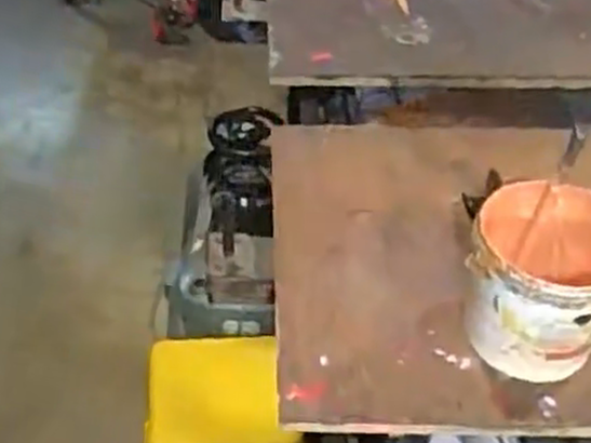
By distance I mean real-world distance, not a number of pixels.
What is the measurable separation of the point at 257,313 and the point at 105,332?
56.9cm

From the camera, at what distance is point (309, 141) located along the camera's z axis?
97.0 cm

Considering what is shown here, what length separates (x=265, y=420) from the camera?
1405mm

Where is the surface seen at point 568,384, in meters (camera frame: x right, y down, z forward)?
(0.230, 0.136, 0.738)

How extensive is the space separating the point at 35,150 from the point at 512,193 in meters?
1.960

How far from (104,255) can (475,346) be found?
1.479 metres

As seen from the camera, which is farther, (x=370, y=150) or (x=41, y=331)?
(x=41, y=331)

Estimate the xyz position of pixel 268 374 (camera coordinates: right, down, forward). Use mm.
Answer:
(-51, 266, 1488)

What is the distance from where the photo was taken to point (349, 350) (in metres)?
0.738

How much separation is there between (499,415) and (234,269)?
280mm

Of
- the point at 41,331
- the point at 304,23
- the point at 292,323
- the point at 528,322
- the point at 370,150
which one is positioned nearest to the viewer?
the point at 528,322

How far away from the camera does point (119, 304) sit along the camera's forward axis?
1997 mm

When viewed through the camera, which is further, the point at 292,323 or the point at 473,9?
the point at 473,9

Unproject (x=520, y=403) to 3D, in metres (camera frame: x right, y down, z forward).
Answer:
(0.183, 0.148, 0.716)

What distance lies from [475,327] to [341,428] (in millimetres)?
141

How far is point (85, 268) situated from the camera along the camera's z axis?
2.073m

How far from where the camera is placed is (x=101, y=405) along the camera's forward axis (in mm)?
1981

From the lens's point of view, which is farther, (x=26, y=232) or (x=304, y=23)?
(x=26, y=232)

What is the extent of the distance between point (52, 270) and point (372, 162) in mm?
1383

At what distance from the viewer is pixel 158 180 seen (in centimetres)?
235.1

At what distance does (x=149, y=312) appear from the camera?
77.90 inches

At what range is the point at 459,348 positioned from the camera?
763 mm

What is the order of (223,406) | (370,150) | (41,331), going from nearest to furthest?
(370,150) → (223,406) → (41,331)
